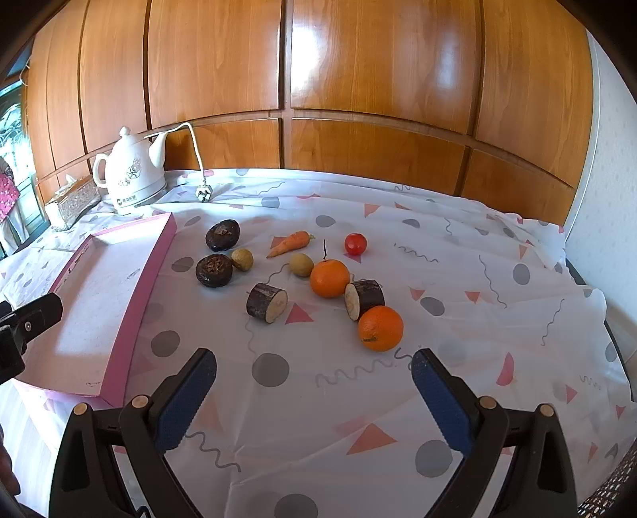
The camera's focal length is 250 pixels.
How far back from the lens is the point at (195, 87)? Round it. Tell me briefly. The depth of the point at (195, 87) is 0.38 m.
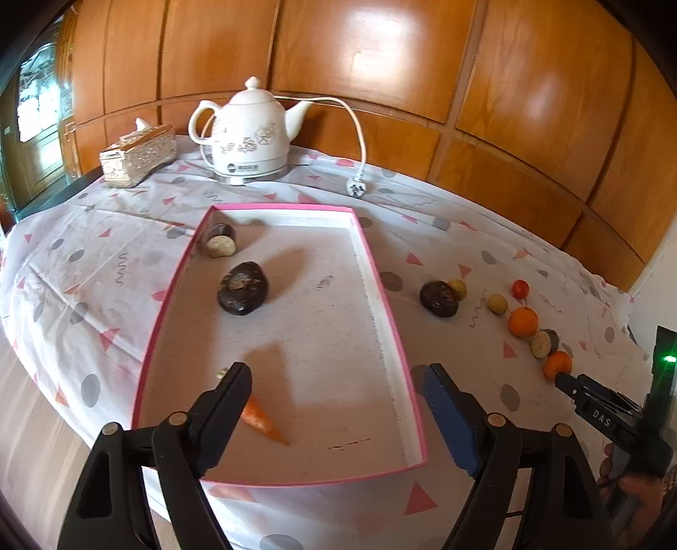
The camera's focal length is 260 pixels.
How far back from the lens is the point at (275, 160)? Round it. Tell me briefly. The depth of the point at (275, 160) is 0.42 m.
